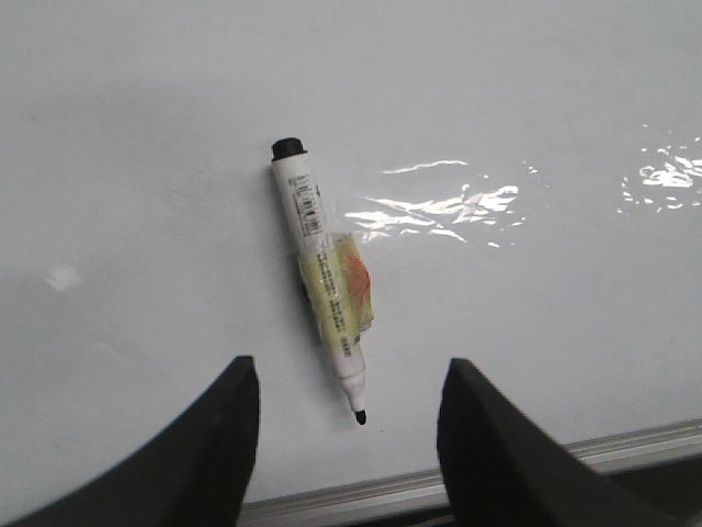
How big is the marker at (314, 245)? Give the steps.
Real size ~ 12.3 cm
Opposite edges: (281, 139), (365, 408)
Apparent size = sqrt((365 - 281)**2 + (408 - 139)**2) = 282 px
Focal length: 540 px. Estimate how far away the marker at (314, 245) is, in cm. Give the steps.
Distance = focal length * real size / apparent size = 540 * 12.3 / 282 = 23.6 cm
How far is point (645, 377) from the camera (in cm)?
27.4
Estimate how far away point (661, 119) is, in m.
0.256
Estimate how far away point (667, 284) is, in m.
0.268
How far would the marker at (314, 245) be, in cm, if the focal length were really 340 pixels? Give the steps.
Distance = focal length * real size / apparent size = 340 * 12.3 / 282 = 14.8 cm
